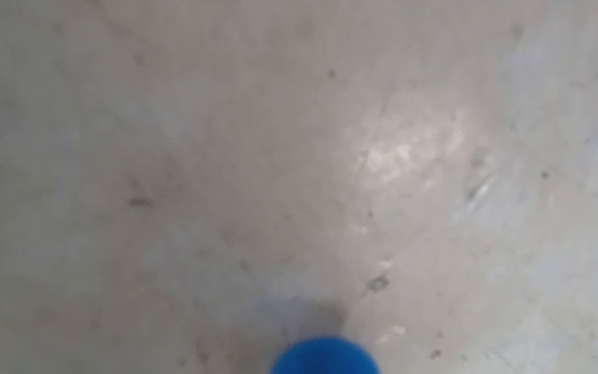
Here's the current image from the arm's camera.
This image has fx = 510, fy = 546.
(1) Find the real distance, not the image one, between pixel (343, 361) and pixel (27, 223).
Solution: approximately 1.8 inches
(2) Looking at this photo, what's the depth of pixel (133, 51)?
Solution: approximately 2.0 inches
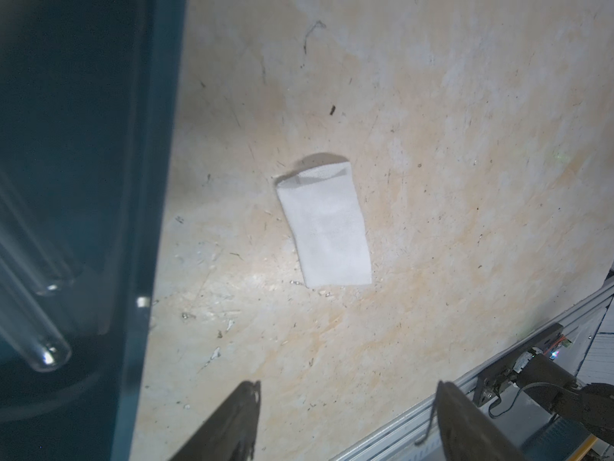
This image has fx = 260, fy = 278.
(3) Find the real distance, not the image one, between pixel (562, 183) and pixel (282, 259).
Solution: approximately 12.7 inches
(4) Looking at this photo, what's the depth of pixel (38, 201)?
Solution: approximately 4.6 inches
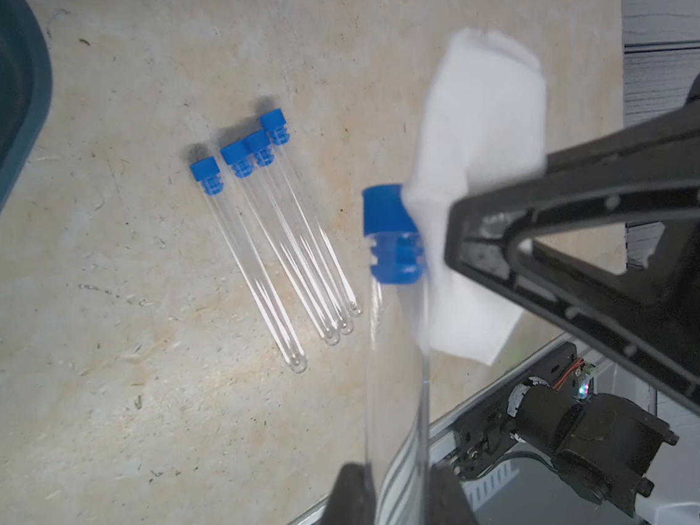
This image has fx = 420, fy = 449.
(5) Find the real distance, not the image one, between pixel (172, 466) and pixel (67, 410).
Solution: approximately 3.0 inches
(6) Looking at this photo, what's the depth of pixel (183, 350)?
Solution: approximately 11.2 inches
